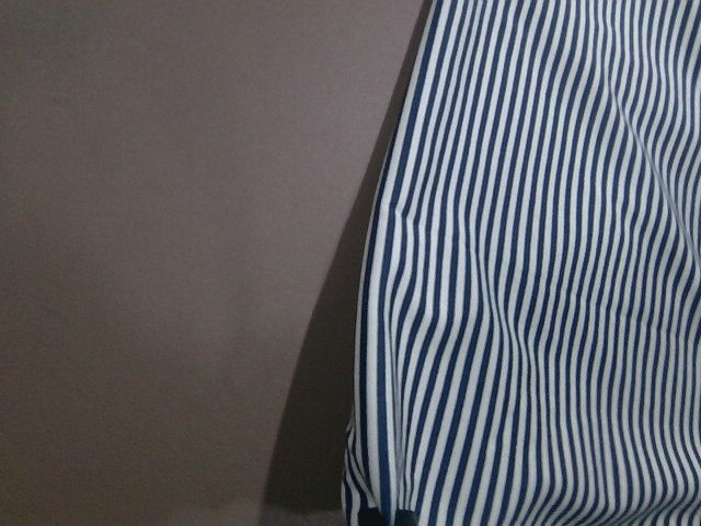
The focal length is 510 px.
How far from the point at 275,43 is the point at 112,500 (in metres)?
0.17

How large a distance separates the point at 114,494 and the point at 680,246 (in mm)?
265

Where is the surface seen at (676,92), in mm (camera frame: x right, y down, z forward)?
(171, -91, 267)

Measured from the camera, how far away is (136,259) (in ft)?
0.55

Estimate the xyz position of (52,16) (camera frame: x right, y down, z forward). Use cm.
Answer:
(-9.9, -8.3, 16.8)

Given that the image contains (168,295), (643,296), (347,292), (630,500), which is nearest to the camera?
(168,295)

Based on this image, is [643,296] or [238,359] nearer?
[238,359]

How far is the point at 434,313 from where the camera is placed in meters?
0.19

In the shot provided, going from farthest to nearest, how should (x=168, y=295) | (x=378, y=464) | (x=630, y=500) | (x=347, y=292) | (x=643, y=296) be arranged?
(x=643, y=296) → (x=630, y=500) → (x=347, y=292) → (x=168, y=295) → (x=378, y=464)

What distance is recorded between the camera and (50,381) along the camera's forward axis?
0.15 meters

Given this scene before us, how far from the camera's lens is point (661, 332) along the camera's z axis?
0.793ft

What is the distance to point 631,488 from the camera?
0.701ft

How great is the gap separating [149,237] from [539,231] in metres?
0.16

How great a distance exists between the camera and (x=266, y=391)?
174 millimetres

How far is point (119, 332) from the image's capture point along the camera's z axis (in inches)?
6.35

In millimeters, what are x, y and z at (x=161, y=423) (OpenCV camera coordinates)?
(-60, 50, 161)

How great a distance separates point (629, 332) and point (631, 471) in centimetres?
6.0

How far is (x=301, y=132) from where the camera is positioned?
0.635 ft

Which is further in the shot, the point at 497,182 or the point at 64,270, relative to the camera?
the point at 497,182

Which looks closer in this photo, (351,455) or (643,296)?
(351,455)

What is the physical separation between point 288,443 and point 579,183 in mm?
172

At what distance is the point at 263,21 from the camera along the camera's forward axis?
195 mm

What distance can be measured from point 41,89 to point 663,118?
10.92 inches
